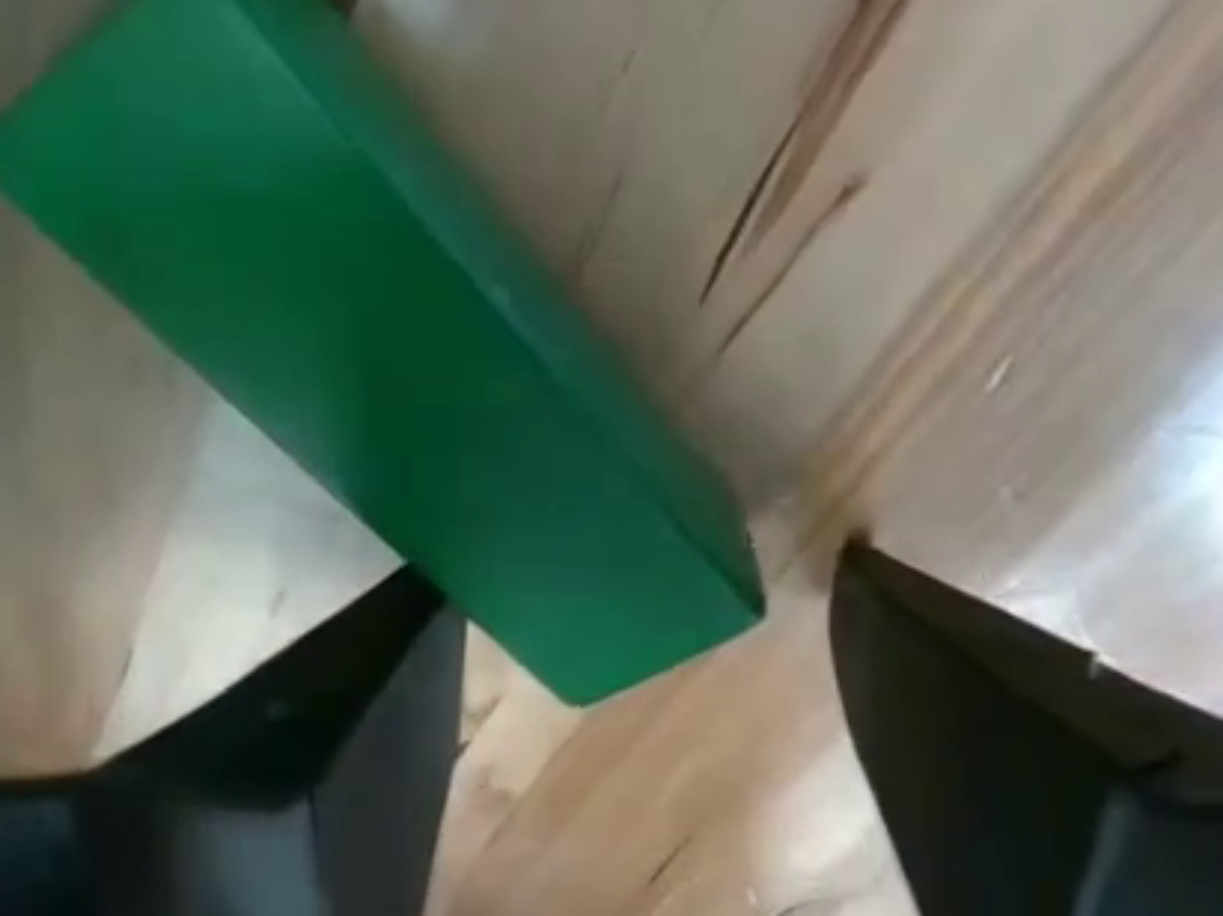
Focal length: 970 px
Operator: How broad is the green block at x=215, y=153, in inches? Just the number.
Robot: 1.0
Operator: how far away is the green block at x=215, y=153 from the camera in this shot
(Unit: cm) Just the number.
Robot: 6.4
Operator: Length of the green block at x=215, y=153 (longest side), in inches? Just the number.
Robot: 2.7
